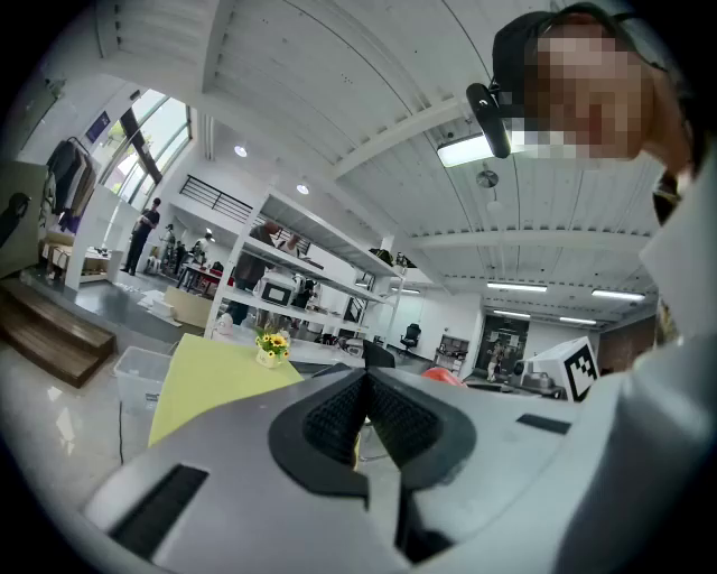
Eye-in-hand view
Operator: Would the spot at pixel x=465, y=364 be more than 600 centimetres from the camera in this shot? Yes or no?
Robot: no
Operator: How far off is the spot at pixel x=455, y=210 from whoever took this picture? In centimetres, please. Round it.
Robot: Roughly 208 centimetres from the viewpoint.
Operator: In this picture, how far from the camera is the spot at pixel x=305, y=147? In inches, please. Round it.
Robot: Roughly 66 inches.
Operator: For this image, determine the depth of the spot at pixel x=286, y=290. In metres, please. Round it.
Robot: It's roughly 1.37 metres from the lens.
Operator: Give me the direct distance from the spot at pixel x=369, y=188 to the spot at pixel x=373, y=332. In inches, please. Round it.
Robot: roughly 80 inches
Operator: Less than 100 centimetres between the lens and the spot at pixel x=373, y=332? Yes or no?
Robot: no
